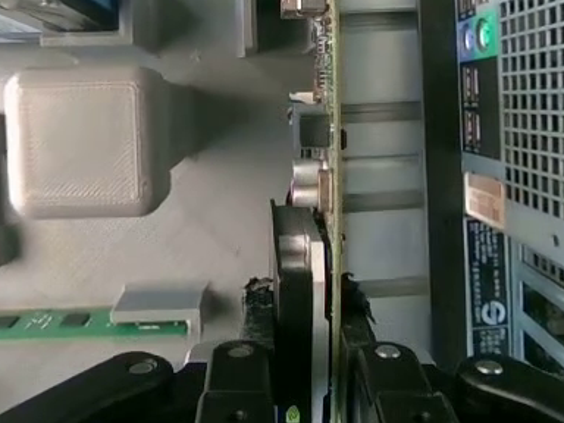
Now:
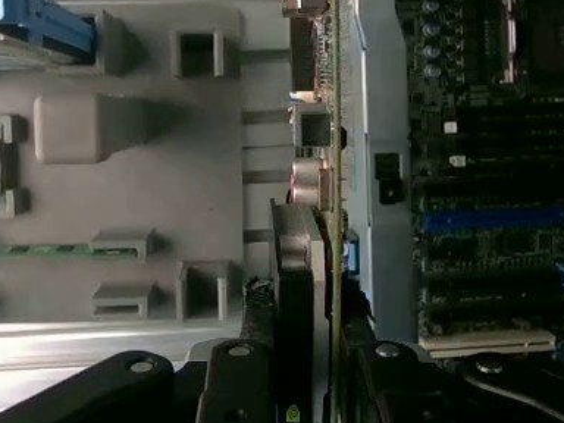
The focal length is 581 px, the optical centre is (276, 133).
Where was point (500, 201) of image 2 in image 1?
out of view
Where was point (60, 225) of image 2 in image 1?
[66, 280]
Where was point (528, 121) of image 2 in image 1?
out of view
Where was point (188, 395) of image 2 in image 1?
on the gripper
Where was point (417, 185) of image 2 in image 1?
out of view
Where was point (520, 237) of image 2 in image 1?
out of view
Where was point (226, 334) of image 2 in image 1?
out of view
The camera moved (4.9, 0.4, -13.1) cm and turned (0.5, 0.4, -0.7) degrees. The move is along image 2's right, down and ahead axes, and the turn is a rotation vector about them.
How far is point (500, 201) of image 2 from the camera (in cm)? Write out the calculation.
Same point in image 1: out of view, so can't triangulate
Depth by eye ≈ 37.6 cm
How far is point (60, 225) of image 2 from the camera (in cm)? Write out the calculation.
Same point in image 1: (66, 280)
Lens distortion: small
With the camera's turn undone = (66, 280) rotated by (-0.5, -0.4, 0.7) degrees = (59, 283)
Disparity in y = 283 - 225 = 58 px
Pixels from centre = 283 - 133 = 150 px
Depth = (focal length × move down - pixels from centre × move ahead) / disparity = (581 × 0.4 - 150 × (-13.1)) / 58 = (232.4 - (-1965)) / 58 = 2197.4 / 58 = 37.9 cm
